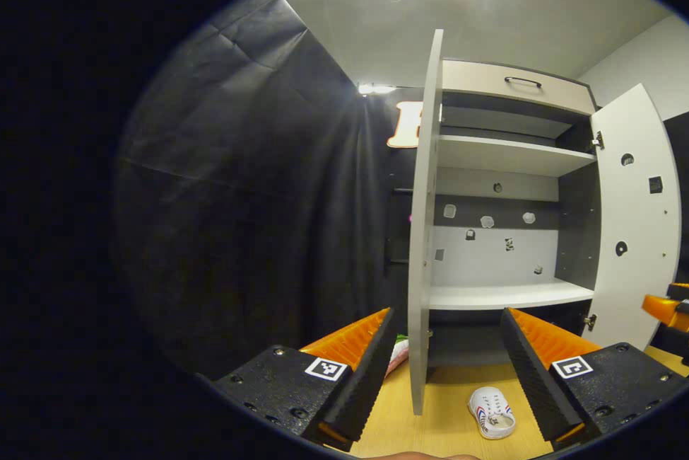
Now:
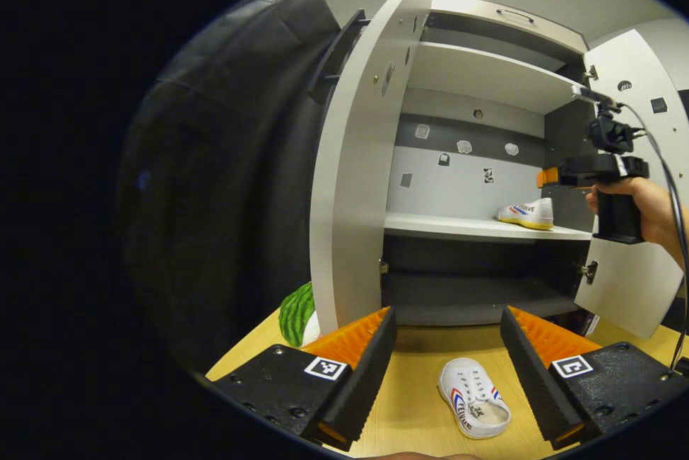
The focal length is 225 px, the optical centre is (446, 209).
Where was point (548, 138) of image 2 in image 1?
[562, 201]
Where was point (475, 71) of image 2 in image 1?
[493, 156]
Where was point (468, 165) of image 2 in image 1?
[491, 237]
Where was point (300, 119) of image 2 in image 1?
[337, 192]
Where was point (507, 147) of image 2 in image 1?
[524, 217]
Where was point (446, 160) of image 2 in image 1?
[472, 235]
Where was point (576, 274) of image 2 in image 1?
[580, 324]
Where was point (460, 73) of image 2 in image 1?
[479, 157]
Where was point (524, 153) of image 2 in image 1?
[540, 220]
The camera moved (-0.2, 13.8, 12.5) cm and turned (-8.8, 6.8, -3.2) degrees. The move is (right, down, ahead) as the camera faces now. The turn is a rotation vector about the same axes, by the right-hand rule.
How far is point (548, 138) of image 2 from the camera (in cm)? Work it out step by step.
Same point in image 1: (562, 201)
Lens distortion: too large to triangulate
Depth by eye ~ 66.1 cm
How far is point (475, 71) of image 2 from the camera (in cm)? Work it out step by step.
Same point in image 1: (493, 156)
Lens distortion: too large to triangulate
Depth by eye ~ 47.4 cm
